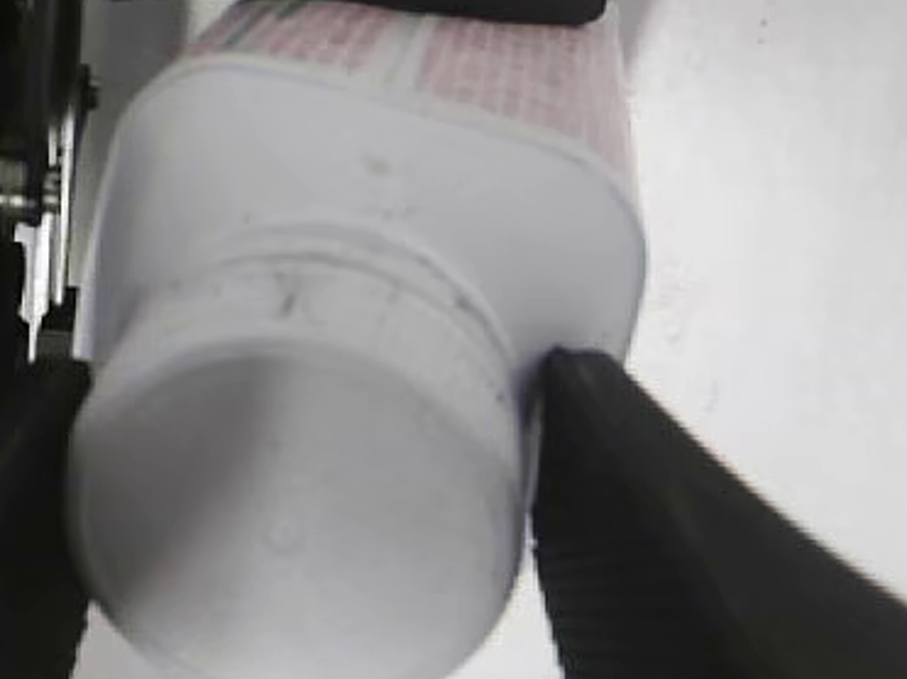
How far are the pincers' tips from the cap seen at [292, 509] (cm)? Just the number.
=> 2.6
